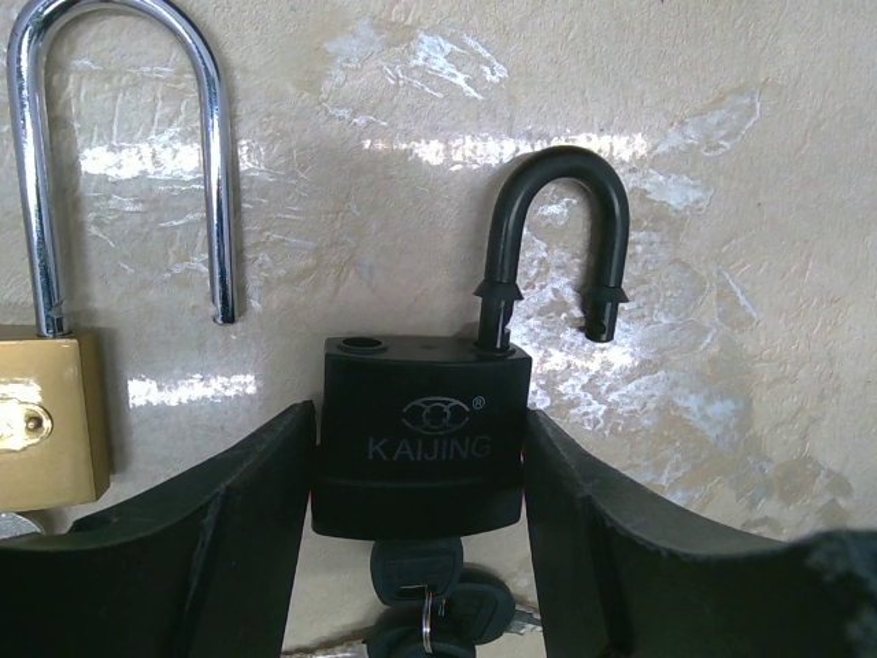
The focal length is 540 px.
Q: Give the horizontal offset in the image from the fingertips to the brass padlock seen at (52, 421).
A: 9.1 centimetres left, approximately.
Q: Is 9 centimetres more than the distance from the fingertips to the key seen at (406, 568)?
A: Yes.
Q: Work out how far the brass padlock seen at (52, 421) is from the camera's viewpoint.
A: Estimated at 13.2 centimetres.
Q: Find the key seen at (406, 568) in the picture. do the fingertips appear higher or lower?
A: In the picture, the fingertips appear higher than the key seen at (406, 568).
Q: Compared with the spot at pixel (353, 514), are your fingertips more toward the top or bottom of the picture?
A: The fingertips are nearer the top of the picture than the spot at pixel (353, 514).
